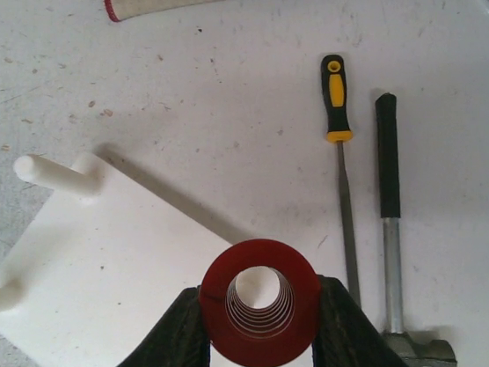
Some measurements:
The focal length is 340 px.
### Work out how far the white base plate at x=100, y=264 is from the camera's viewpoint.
Maybe 212 mm.

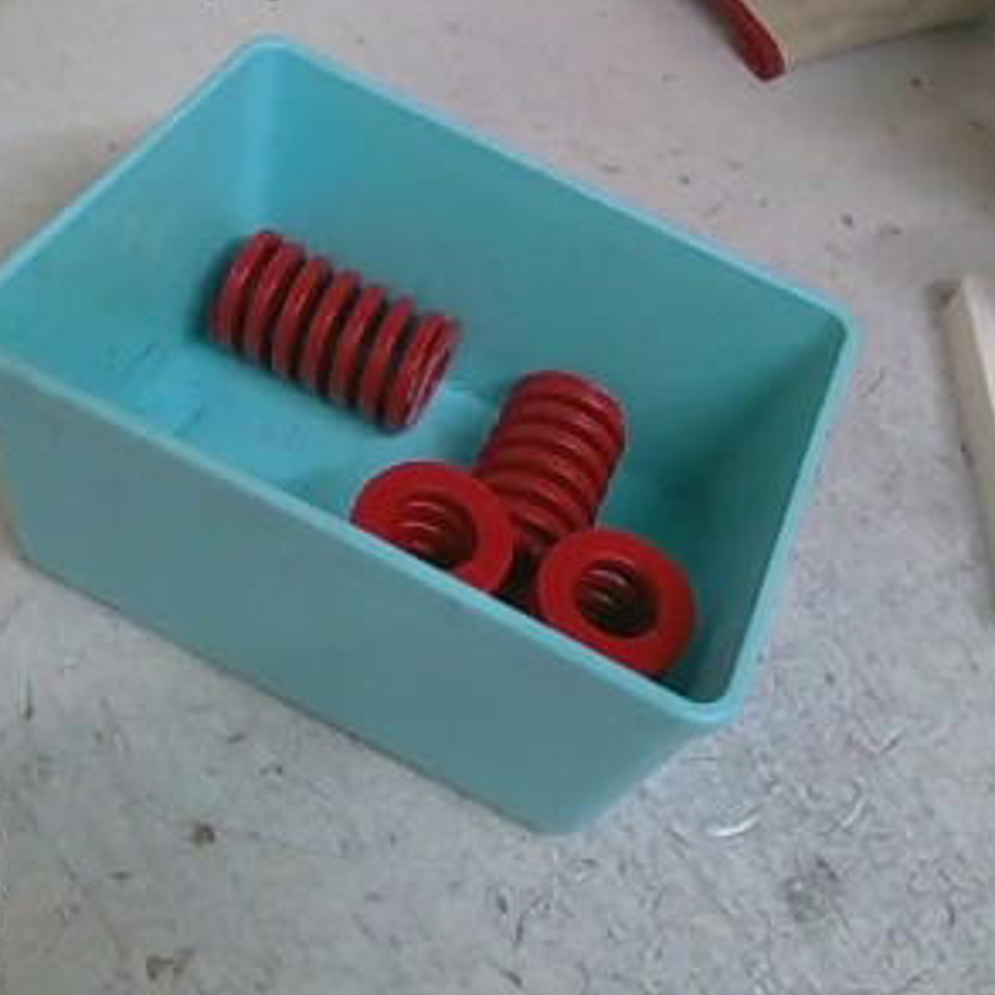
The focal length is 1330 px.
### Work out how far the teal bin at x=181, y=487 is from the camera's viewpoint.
Maybe 218 mm.

